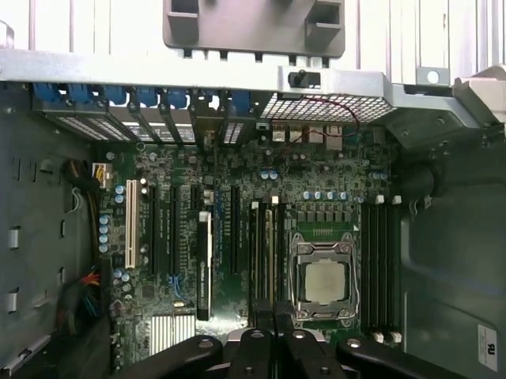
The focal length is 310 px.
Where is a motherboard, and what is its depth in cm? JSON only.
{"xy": [211, 230], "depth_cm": 25.6}
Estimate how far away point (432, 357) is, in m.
0.30
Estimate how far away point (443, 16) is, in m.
0.39
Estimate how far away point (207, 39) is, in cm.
34.3
